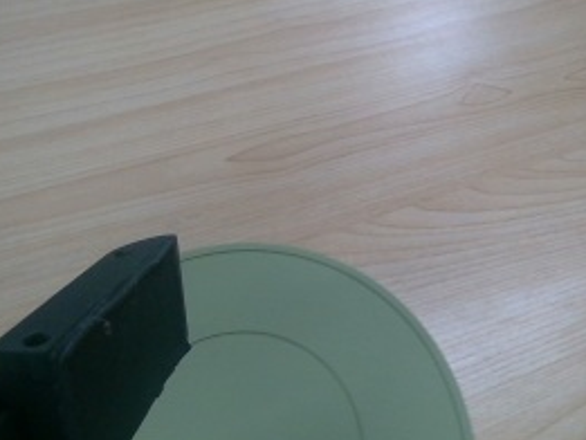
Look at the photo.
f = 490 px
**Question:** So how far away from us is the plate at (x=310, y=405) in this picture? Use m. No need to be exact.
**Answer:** Depth: 0.17 meters.

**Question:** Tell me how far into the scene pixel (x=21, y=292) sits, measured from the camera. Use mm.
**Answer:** Somewhere near 202 millimeters.

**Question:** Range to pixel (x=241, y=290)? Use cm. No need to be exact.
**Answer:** Approximately 19 centimeters.

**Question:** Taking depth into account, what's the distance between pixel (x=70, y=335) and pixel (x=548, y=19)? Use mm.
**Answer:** Roughly 328 millimeters in a straight line.

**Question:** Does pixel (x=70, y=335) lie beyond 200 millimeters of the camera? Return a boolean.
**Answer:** false

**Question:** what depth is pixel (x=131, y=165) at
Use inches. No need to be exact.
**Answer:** Pixel (x=131, y=165) sits about 9 inches away.

